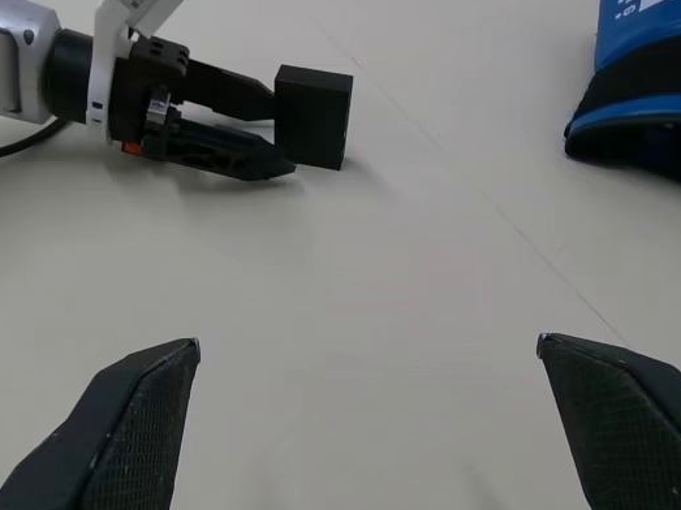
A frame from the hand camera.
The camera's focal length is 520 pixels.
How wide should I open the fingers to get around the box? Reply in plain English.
The breadth of the box is about 0.043 m.
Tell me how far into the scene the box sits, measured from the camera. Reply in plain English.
Looking through the camera, the box is about 0.297 m away.
